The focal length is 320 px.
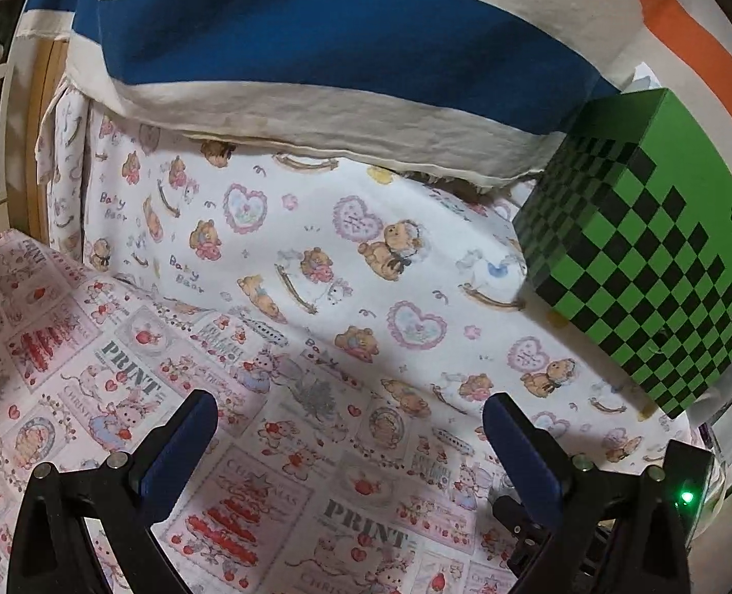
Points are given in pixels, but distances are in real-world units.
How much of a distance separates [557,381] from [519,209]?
146 millimetres

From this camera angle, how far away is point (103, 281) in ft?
0.604

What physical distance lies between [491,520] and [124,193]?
0.427 metres

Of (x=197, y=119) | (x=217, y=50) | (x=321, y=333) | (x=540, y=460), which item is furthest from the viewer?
(x=321, y=333)

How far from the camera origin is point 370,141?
154mm

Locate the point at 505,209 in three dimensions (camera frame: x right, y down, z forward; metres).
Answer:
(0.120, -0.075, 0.243)

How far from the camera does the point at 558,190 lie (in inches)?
6.68

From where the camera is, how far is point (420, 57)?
0.380 ft

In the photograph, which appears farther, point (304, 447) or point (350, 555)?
point (304, 447)

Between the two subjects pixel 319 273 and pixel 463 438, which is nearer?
pixel 319 273

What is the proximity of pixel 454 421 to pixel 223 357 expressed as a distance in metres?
0.179

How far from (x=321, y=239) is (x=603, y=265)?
0.509 feet

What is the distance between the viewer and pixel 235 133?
0.153 metres

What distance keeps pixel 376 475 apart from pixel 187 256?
20.8 cm

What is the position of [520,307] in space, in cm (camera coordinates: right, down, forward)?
(8.8, 0.5, 16.4)

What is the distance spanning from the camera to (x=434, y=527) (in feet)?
0.521

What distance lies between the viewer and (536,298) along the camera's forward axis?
0.159 meters

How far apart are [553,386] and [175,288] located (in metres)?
0.300

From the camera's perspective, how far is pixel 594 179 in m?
0.123

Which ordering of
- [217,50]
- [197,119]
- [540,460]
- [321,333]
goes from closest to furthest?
[540,460], [217,50], [197,119], [321,333]

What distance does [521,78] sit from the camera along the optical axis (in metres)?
0.123

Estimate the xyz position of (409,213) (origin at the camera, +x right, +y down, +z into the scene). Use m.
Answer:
(0.024, -0.045, 0.165)
